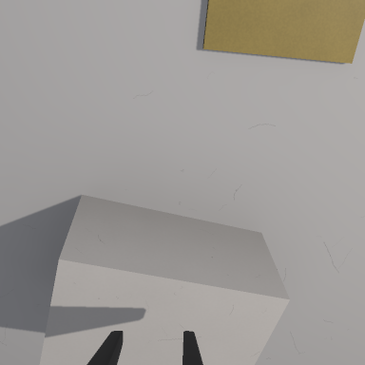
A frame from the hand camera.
| the block at 161,288 distance from lens (cm) | 12.1 |
| 3D dist the block at 161,288 to point 101,98 (cm) | 6.7 |
| farther of point 199,91 and point 287,226 | point 287,226 |
